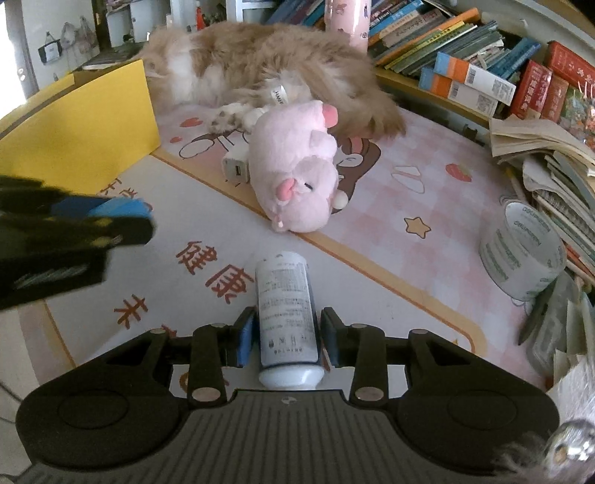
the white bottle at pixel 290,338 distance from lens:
11.8 cm
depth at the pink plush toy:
18.8 cm
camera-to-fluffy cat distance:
35.8 cm
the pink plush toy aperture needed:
6.1 cm
